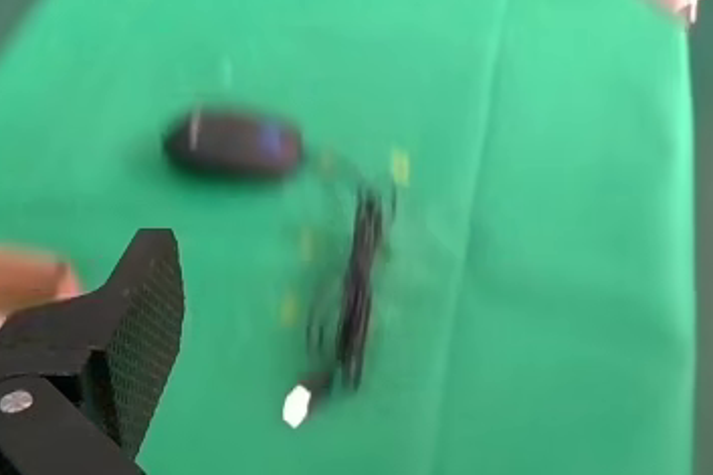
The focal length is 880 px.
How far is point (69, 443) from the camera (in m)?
0.098
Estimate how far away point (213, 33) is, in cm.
76.1
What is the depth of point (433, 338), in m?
0.572
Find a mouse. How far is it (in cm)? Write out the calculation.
Location: (241, 144)
Edge pixels: (164, 137), (303, 150)
Apparent span = √((303 − 164)² + (150 − 137)²) = 140 px
True span ≈ 10.4 cm
Depth = focal length × true span ÷ apparent span = 880 × 10.4 ÷ 140 = 65.4 cm
